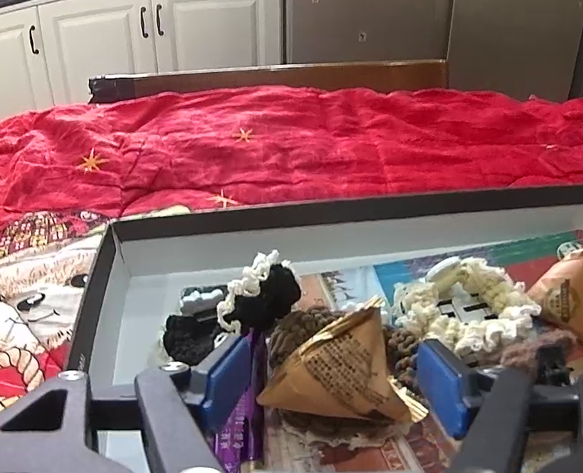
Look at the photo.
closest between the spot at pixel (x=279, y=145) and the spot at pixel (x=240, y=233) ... spot at pixel (x=240, y=233)
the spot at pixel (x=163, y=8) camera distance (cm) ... 144.8
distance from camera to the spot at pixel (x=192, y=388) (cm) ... 10.5
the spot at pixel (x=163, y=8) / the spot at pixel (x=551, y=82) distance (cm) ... 131.9
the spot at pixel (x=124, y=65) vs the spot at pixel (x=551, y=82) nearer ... spot at pixel (x=551, y=82)
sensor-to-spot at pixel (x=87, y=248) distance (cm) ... 28.9
